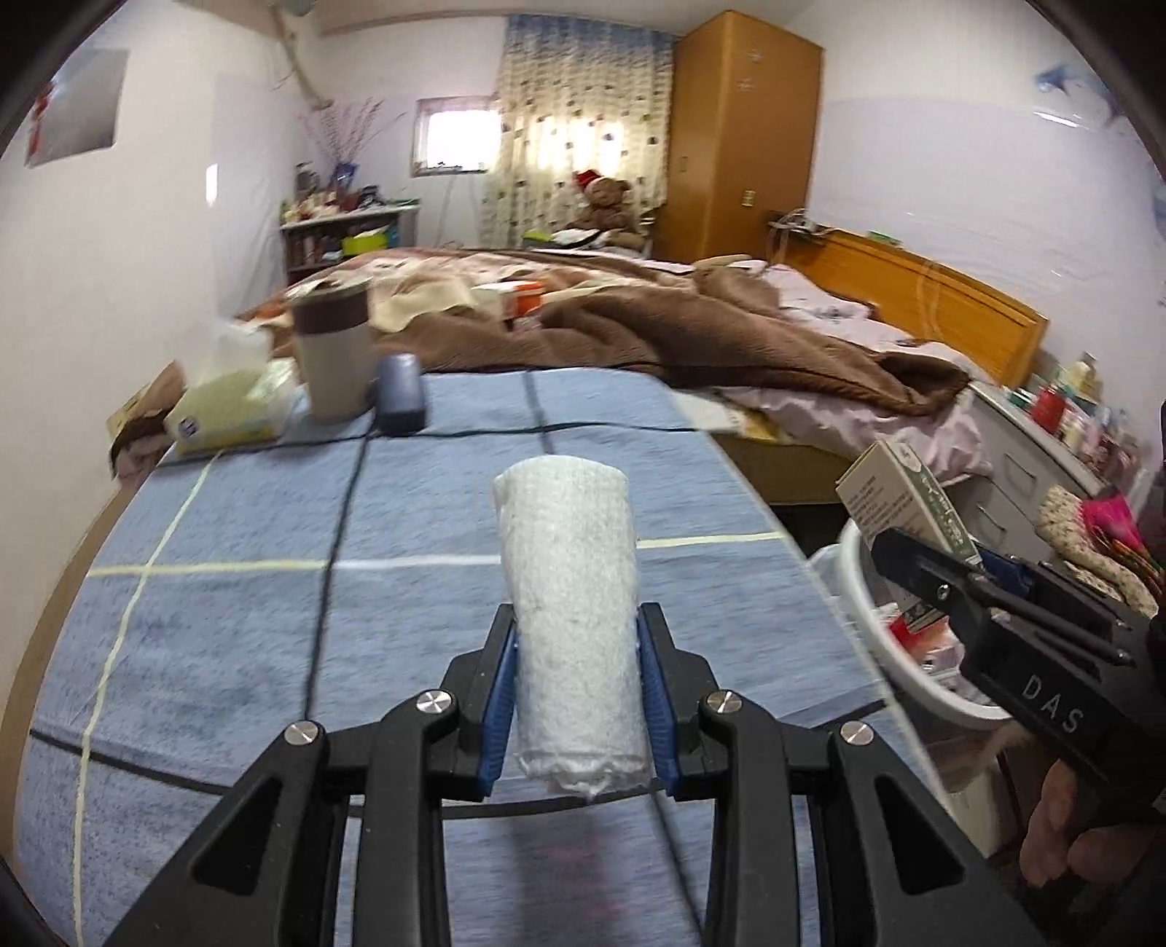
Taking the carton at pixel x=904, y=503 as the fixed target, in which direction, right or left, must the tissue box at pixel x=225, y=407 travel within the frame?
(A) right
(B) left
(A) right
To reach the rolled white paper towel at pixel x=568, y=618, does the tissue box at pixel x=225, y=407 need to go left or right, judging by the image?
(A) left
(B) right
(B) right
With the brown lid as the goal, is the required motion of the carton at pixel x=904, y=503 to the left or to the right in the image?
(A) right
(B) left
(B) left
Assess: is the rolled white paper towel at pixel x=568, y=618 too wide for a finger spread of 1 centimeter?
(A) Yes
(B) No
(A) Yes
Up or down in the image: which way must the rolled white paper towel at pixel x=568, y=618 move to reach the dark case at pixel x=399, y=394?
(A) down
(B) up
(B) up
